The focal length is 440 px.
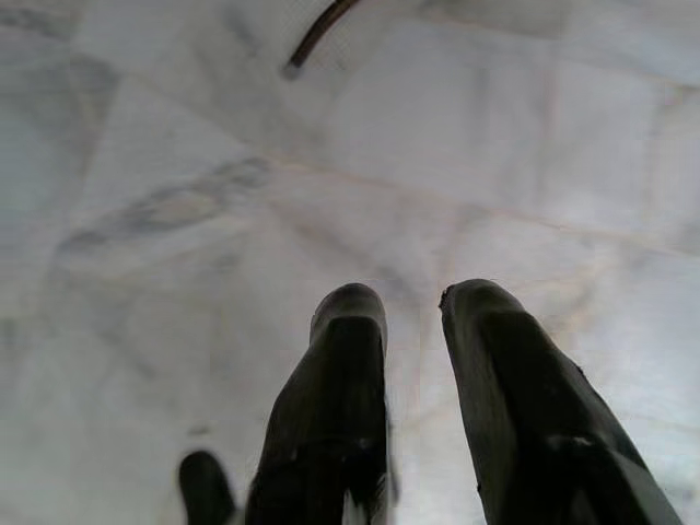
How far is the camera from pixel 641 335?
23.72 inches

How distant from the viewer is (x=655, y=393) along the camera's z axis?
59.0cm

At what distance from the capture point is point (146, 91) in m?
0.828

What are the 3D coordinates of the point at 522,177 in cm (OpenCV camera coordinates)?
(26.3, -12.2, 67.5)

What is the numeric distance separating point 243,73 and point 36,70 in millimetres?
428

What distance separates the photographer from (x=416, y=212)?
67.8 centimetres

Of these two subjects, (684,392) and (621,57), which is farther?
(621,57)

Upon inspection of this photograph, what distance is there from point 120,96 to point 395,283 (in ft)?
2.080

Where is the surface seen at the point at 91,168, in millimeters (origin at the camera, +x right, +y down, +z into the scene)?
(-483, -165, 820)

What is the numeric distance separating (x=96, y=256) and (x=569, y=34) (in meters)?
0.924

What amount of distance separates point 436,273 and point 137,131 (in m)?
0.607

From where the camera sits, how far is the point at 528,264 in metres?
0.635

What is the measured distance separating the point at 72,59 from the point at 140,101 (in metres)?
0.179

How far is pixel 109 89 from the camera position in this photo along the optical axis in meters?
0.839

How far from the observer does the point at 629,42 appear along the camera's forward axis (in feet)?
2.510

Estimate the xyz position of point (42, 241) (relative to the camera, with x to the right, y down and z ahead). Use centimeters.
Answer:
(-56.8, -3.0, 80.9)

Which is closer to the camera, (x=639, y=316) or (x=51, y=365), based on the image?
(x=639, y=316)

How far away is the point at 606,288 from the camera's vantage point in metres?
0.618

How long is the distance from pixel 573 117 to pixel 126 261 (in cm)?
79.4

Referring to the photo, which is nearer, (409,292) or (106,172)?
(409,292)

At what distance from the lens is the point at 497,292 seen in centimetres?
9.6
